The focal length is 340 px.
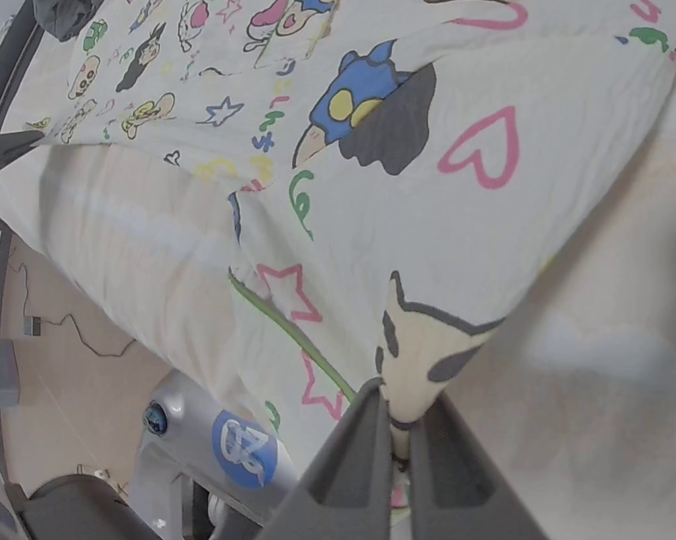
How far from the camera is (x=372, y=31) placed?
0.11m

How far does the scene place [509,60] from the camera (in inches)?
2.76

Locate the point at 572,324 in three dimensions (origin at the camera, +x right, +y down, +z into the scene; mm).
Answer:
(62, 17, 80)

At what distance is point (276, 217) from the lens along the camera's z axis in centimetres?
11.8

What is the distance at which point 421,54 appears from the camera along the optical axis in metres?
0.09

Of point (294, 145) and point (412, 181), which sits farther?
point (294, 145)

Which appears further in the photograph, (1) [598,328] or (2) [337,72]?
(2) [337,72]

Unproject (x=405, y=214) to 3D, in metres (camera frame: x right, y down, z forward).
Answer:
(0.017, -0.014, 0.086)

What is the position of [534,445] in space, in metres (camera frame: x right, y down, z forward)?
(0.056, 0.056, 0.089)

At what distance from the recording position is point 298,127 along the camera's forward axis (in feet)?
0.39

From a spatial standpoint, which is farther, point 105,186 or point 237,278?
point 105,186

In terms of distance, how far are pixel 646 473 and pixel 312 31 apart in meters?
0.21

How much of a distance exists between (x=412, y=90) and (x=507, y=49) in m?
0.03

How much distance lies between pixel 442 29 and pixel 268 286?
4.06 inches

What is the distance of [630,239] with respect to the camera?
6.9 cm

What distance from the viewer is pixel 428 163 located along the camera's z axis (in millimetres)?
81

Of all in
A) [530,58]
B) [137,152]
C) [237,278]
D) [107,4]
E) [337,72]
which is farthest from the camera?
[107,4]

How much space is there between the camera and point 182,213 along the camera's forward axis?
0.571 ft

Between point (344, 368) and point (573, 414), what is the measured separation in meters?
0.07

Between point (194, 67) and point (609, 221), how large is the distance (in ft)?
0.77

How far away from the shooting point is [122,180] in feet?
0.71

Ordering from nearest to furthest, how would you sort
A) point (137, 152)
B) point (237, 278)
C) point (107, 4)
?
point (237, 278) < point (137, 152) < point (107, 4)

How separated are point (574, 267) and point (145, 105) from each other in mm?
265
